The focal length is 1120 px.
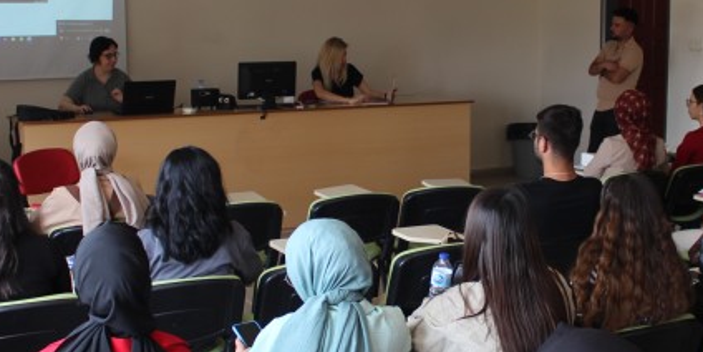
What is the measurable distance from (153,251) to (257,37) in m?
6.25

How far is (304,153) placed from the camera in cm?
868

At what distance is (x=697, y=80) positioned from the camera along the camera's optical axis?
9.95 meters

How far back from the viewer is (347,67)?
951 centimetres

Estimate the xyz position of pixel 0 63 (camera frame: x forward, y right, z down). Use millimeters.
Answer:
(9372, -2827, -906)

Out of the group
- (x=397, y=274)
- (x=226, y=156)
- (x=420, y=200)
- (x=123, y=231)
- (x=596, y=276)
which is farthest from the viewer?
(x=226, y=156)

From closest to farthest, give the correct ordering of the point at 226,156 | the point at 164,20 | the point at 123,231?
the point at 123,231, the point at 226,156, the point at 164,20

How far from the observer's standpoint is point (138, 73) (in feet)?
32.5

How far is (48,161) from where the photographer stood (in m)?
6.65

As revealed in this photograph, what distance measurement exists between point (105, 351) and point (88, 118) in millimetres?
5376

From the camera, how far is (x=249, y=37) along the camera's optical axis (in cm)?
1030

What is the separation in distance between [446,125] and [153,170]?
2.52 m

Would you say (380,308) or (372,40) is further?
(372,40)

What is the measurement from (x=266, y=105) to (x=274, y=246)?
156 inches

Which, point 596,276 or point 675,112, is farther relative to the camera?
point 675,112

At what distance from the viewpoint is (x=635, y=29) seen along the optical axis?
10.8 meters

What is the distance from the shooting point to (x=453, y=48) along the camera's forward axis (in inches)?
445

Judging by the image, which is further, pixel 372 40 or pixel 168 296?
pixel 372 40

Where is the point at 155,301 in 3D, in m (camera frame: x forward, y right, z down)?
(3.82, -0.65, 0.42)

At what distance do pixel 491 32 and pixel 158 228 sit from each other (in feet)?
25.4

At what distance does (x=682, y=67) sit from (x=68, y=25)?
541 centimetres

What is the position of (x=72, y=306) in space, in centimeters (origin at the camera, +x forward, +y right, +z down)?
(363, -88, 41)

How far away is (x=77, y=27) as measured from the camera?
958 centimetres
